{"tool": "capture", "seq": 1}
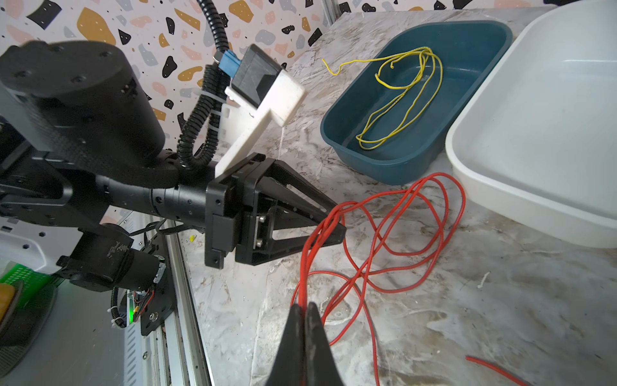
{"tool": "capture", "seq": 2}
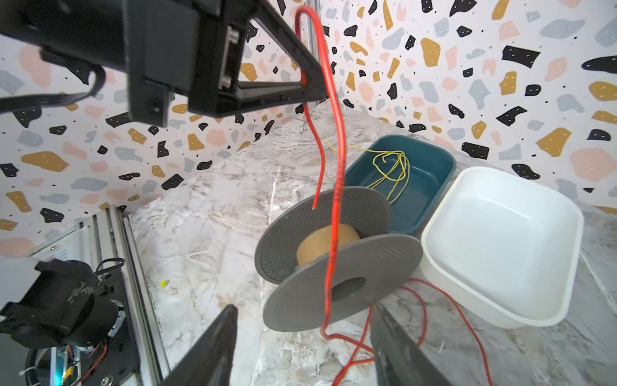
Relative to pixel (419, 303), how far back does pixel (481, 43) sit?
roughly 9.3 cm
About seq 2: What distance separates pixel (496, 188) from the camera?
roughly 40.6 cm
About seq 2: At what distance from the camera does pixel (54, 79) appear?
roughly 41.0 cm
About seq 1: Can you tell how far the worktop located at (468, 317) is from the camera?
roughly 20.1 cm
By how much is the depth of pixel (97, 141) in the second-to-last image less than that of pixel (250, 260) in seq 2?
28.8 cm
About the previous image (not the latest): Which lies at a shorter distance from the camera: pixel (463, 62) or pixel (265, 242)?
pixel (265, 242)
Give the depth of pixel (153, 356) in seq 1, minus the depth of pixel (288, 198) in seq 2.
-16.7 cm
